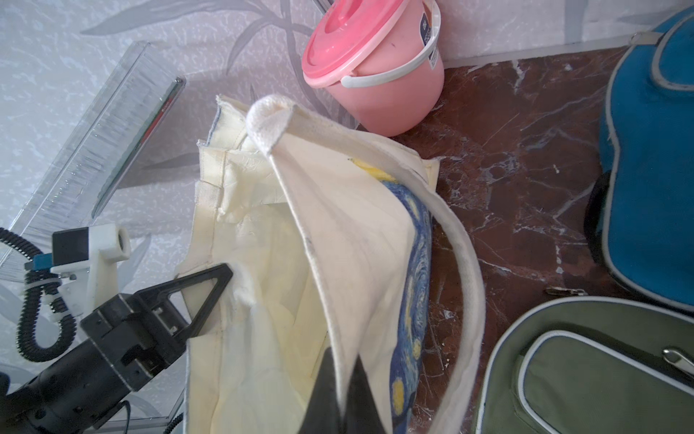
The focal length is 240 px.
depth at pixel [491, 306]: 27.4 centimetres
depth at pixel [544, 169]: 28.9 centimetres
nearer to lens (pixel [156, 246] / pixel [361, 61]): Pixel [361, 61]
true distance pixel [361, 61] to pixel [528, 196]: 26.2 centimetres
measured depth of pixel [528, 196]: 29.0 centimetres
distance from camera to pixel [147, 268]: 51.1 centimetres
